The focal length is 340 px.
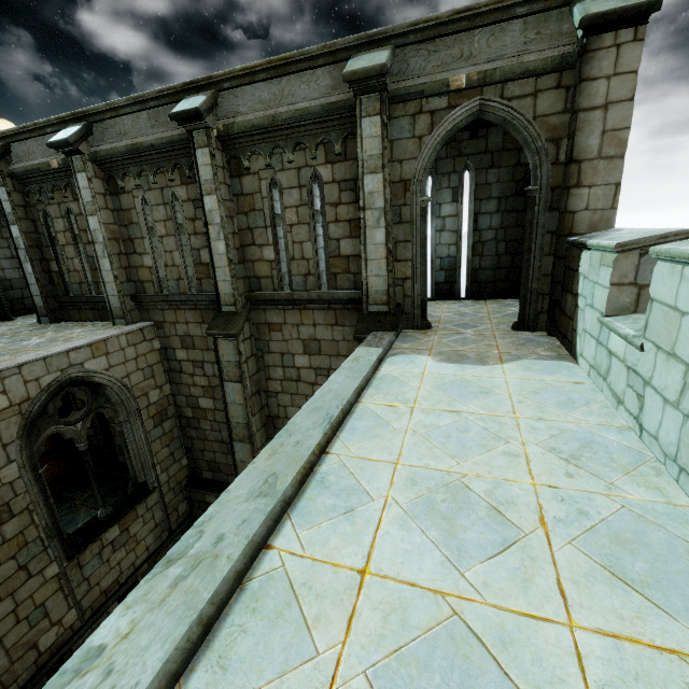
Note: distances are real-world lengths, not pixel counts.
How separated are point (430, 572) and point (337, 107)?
7195 millimetres

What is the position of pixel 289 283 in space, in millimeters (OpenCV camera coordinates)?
(-1308, -1435, 8125)

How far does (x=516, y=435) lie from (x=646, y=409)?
109cm

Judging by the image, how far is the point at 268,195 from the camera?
7.58 meters

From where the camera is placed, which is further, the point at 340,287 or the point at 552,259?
the point at 340,287

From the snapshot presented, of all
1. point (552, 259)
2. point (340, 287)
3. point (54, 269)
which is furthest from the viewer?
point (54, 269)

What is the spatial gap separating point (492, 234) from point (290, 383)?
261 inches

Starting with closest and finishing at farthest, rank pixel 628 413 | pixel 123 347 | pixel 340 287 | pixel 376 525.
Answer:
pixel 376 525 → pixel 628 413 → pixel 340 287 → pixel 123 347

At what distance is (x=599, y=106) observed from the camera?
16.4 feet

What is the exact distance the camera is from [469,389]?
4328mm

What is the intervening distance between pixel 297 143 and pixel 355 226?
79.9 inches

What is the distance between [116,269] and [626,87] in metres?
11.0

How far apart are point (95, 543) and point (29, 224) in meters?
8.97

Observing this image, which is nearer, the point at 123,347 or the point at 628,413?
the point at 628,413

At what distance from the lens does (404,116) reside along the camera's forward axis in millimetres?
6125

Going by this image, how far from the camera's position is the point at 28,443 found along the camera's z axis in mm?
6984

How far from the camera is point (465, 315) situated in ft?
26.3

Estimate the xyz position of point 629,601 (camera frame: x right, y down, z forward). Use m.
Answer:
(1.49, 1.34, 1.80)

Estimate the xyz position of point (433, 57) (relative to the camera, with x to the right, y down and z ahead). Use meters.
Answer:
(1.51, -4.88, 5.86)

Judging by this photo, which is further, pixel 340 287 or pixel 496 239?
pixel 496 239

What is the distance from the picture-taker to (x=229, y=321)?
26.8ft

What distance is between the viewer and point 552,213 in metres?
5.86

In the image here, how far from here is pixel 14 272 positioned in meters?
12.3
